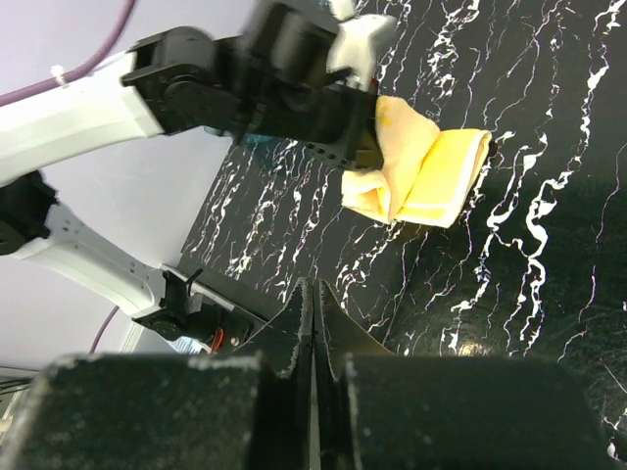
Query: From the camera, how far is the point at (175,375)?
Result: Maybe 0.033 meters.
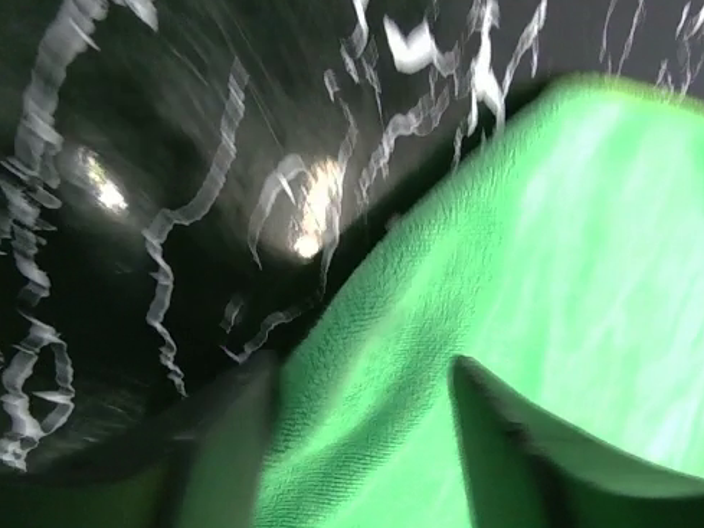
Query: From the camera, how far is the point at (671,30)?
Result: Maybe 0.208 meters.
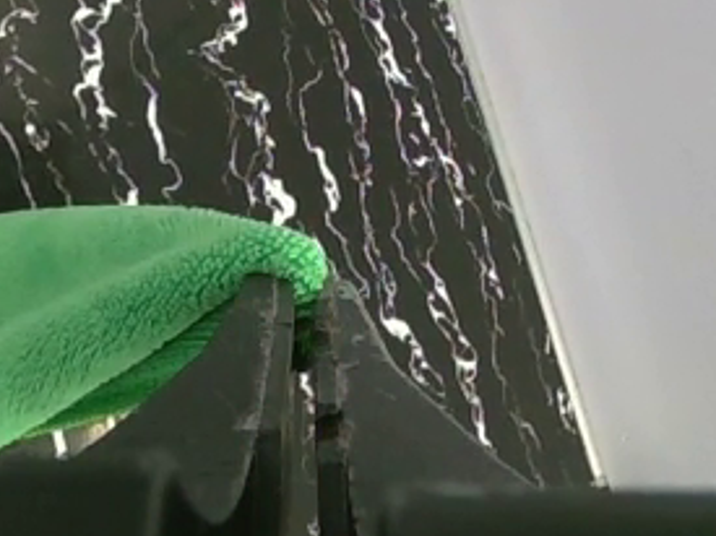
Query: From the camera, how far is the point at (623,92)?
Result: Maybe 0.904 meters.
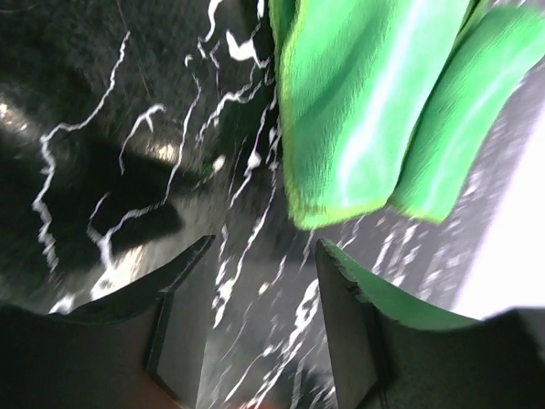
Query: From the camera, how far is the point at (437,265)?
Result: Maybe 0.496 meters.
